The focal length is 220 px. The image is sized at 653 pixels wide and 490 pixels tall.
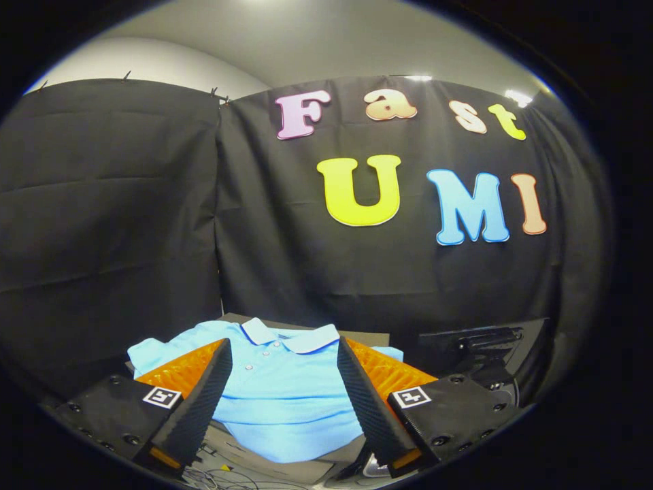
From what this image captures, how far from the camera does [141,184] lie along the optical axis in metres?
0.567

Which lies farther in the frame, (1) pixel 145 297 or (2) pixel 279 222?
(2) pixel 279 222

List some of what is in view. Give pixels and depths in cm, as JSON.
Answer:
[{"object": "worktop", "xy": [372, 335], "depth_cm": 38.5}]

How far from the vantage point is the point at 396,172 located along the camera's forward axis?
783 mm

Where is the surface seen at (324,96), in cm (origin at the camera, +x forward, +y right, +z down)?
(85.4, 3.1, -82.3)

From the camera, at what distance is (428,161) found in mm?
747

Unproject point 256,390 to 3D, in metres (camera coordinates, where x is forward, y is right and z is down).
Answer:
(0.198, -0.075, 0.197)

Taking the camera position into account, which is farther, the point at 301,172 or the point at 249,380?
the point at 301,172

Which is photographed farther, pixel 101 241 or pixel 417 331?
pixel 417 331

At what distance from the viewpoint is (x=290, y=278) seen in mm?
869

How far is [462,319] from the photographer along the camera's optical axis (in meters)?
0.688

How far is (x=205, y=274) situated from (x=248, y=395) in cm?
75.3

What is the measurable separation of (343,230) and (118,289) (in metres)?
0.841

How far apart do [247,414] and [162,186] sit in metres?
0.874

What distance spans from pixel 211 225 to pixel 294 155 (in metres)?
0.500

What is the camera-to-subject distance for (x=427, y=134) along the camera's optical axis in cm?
74.9

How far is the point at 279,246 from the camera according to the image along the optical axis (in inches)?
34.42

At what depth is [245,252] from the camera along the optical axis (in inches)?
34.79
